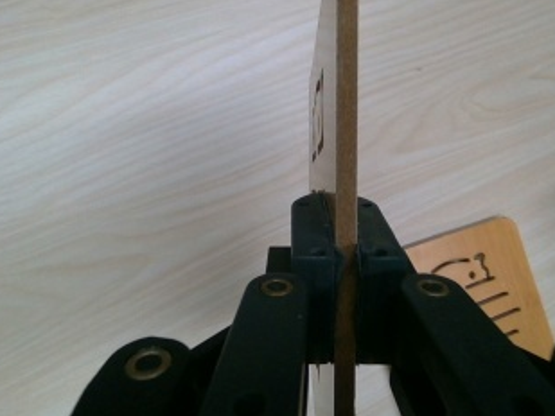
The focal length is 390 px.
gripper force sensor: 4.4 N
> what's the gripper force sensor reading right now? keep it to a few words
4.4 N
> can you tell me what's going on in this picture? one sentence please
a black gripper is holding a thin board edge-on above a pale wood-grain surface, with an orange-tan board with dark markings lying at the lower right.
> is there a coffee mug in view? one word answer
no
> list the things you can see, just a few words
black gripper, thin upright board, orange-tan board, wood-grain surface
> Tell me which of the spot at (142, 234) and the panel located at (347, 101) is more distant from the lens. Use a full sentence.
Measured from the camera, the farther of the spot at (142, 234) and the panel located at (347, 101) is the spot at (142, 234).
